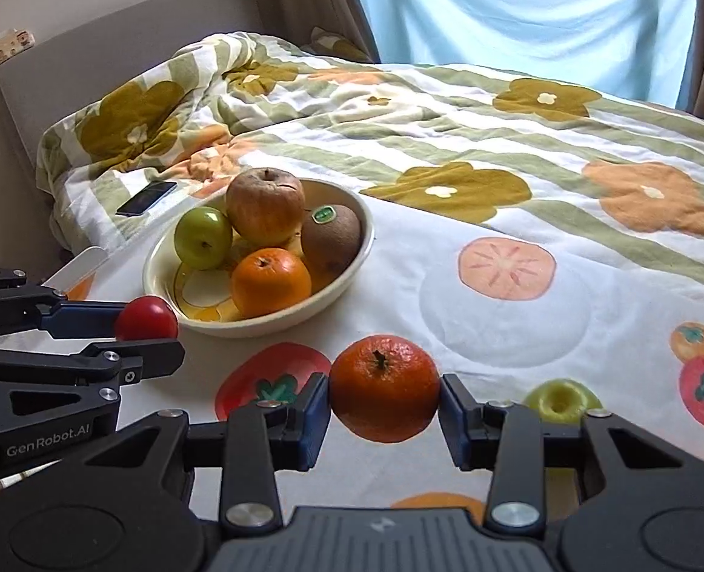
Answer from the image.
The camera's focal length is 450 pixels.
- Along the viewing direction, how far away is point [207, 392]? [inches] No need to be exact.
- about 12 in
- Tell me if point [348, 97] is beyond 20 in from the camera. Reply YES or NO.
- YES
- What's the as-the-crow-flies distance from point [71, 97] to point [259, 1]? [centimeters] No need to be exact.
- about 94 cm
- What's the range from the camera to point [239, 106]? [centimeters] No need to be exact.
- about 114 cm
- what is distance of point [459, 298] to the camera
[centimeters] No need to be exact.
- about 34 cm
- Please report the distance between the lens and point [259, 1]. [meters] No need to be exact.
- about 1.59 m
